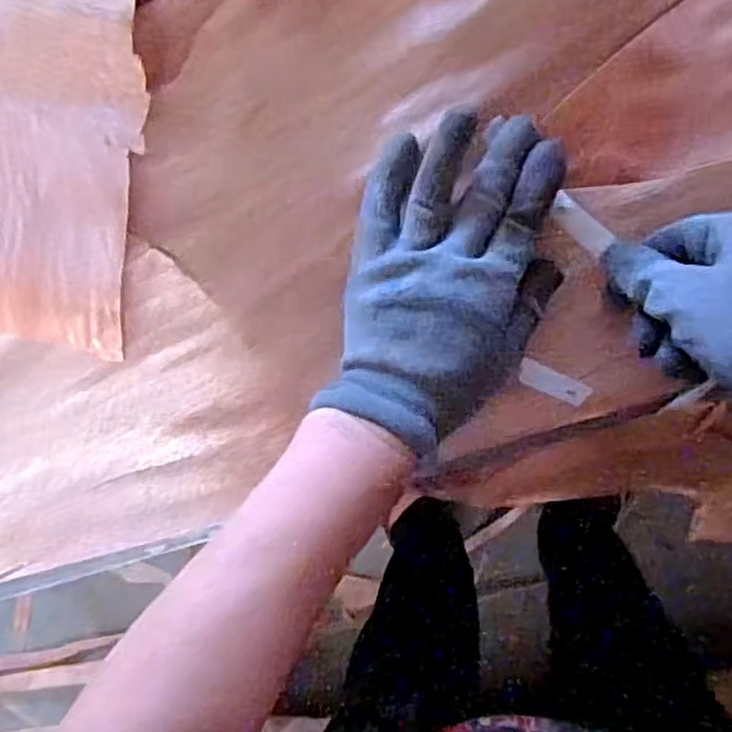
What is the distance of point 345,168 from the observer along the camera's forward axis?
0.386m

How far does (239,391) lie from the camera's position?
415 mm

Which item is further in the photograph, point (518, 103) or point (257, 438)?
point (257, 438)

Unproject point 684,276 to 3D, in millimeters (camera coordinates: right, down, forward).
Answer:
(141, -39, 327)

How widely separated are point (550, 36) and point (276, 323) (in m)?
0.198

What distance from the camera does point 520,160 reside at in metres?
0.355

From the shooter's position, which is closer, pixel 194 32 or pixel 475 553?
pixel 194 32

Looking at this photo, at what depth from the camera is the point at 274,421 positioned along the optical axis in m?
0.419

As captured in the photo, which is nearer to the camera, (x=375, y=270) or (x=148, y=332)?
(x=375, y=270)

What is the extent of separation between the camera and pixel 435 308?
344 millimetres

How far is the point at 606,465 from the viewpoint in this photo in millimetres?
1111

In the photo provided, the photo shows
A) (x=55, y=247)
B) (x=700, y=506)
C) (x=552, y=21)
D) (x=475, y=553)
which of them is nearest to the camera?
(x=552, y=21)

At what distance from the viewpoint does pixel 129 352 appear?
1.350 feet

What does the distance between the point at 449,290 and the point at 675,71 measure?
152 mm

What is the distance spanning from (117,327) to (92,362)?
0.030 metres

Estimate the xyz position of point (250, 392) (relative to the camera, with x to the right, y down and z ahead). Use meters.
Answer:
(-0.065, 0.015, 0.415)

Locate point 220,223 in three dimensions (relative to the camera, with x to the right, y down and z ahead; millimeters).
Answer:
(-76, -74, 388)

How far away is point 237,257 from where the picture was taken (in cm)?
39.4

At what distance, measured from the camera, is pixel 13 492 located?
0.450 metres

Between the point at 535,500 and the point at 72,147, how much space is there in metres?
0.934

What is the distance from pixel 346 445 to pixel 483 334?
8.2cm

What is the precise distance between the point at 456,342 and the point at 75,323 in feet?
0.684

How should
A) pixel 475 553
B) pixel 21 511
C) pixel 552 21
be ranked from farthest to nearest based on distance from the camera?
pixel 475 553
pixel 21 511
pixel 552 21
